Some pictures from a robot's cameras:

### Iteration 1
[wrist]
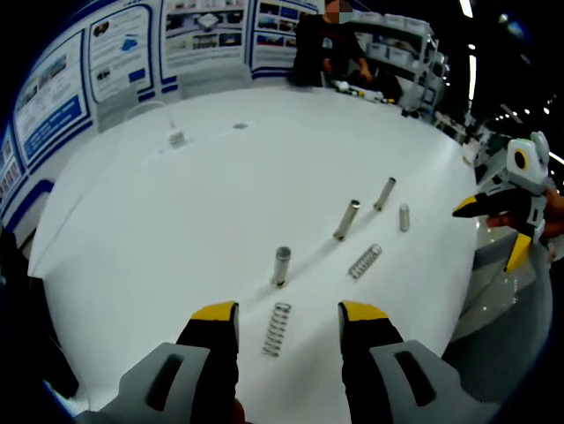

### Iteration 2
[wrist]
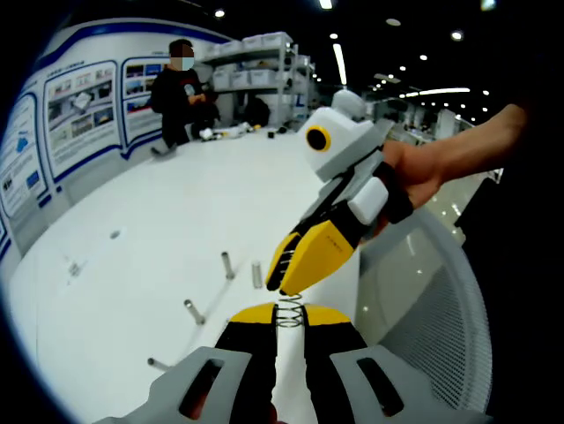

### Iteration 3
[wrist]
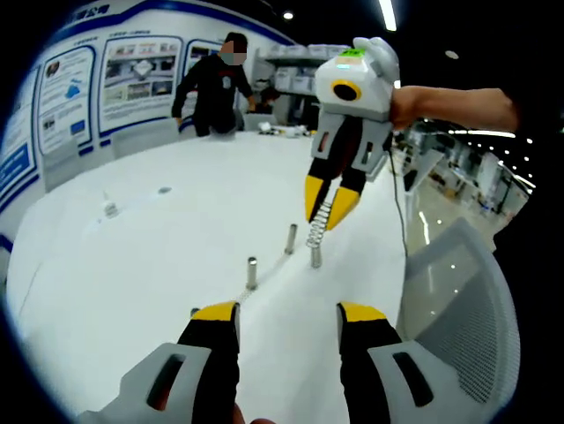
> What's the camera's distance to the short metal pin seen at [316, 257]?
Estimated at 12.3 inches.
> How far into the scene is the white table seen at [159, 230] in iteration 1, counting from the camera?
Close to 8.2 inches.
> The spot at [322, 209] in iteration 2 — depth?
About 6.4 inches from the camera.
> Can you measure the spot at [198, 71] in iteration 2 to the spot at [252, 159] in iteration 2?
102.1 inches or so.
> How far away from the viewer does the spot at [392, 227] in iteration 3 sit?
It's 17.8 inches away.
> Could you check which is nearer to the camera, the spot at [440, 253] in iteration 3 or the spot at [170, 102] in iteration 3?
The spot at [440, 253] in iteration 3, by the look of it.
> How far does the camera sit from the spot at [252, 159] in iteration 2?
It's 33.1 inches away.
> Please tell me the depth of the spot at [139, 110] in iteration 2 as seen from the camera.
Its depth is about 57.2 inches.
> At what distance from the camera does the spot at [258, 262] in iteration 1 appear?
Somewhere near 7.8 inches.
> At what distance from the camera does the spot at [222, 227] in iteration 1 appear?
Somewhere near 8.8 inches.
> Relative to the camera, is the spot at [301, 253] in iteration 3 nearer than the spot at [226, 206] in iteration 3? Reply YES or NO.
YES
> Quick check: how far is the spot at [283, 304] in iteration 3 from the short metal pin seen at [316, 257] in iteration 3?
I'd say 4.2 inches.
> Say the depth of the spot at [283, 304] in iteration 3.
Estimated at 9.3 inches.
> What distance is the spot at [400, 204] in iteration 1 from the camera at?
Close to 11.3 inches.
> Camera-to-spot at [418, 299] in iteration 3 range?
Maybe 10.5 inches.
